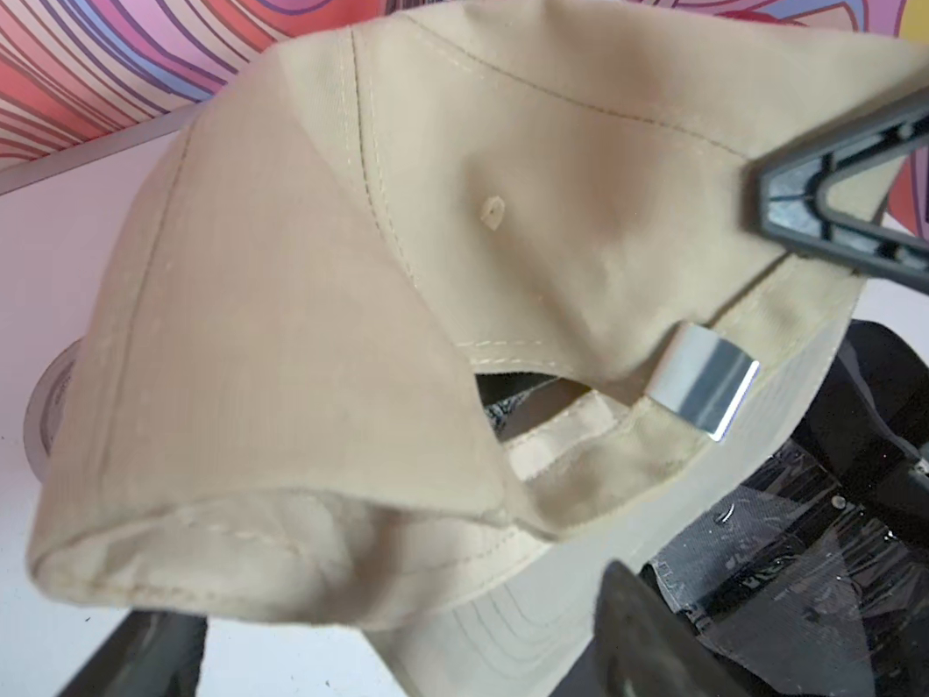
camera to the shiny metal buckle distance pls
Answer in mm. Format: JSON -> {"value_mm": 142}
Do we move right or left to line up with the shiny metal buckle? Format: JSON -> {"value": "right"}
